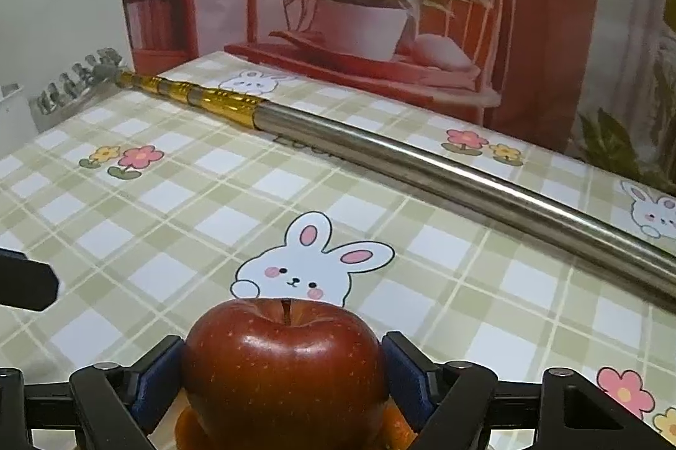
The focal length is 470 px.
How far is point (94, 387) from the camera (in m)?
0.084
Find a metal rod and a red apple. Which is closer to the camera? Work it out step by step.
Metal rod: pixel (563, 228), depth ≈ 27.3 cm
Red apple: pixel (284, 382), depth ≈ 11.3 cm
Comparison: 11.3 < 27.3
Closer: red apple
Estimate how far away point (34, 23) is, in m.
1.162
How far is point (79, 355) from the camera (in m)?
0.241
